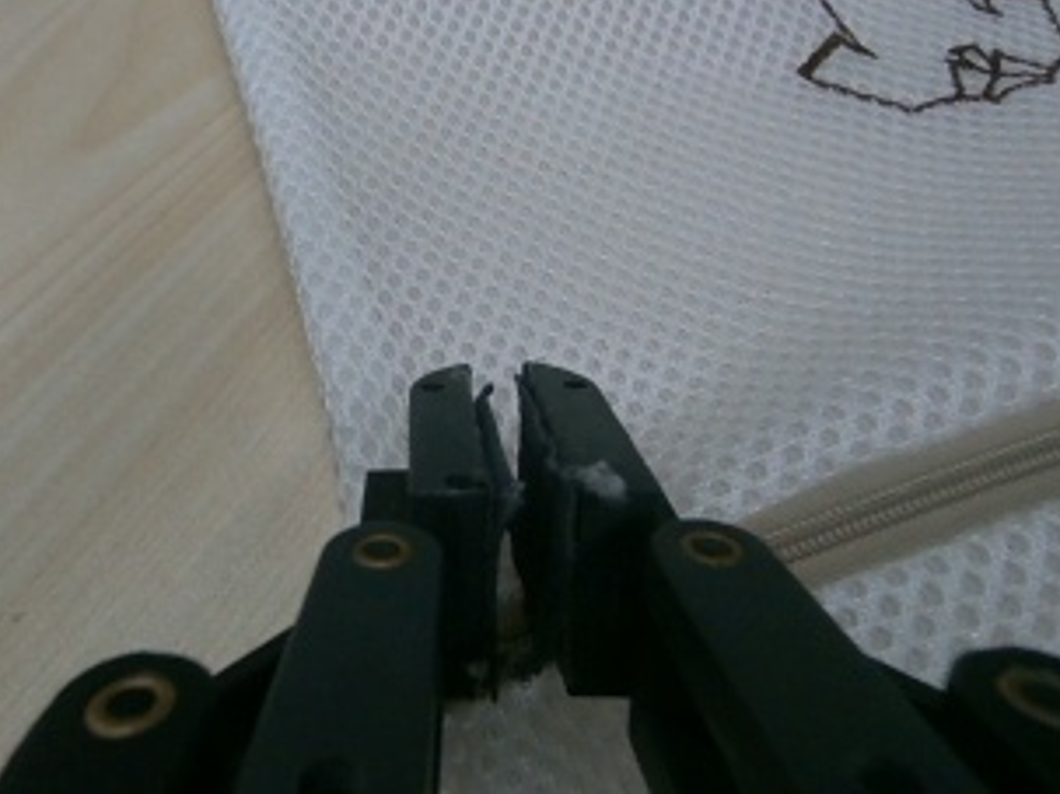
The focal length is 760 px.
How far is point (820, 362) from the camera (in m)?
0.109
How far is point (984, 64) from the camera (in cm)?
15.4
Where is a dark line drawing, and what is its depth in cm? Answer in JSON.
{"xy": [984, 47], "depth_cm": 15.7}
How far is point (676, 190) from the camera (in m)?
0.137
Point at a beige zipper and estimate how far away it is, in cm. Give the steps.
Position in the image: (907, 501)
Edge pixels: (959, 441), (987, 520)
Size in pixels = √((987 - 959)² + (520 - 441)²) = 84 px
True size ≈ 1.0 cm
Depth = focal length × true size / size in pixels = 760 × 1.0 / 84 = 9.0 cm
